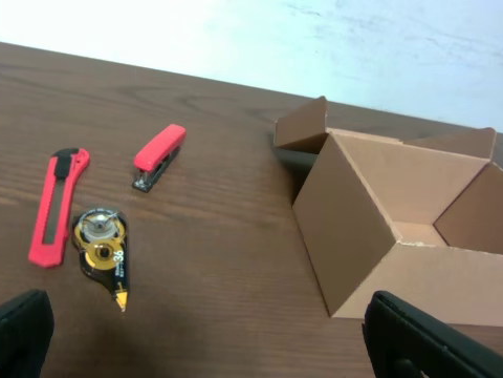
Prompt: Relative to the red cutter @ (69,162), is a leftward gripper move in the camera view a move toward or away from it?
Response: toward

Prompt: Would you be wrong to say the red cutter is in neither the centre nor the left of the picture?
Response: yes

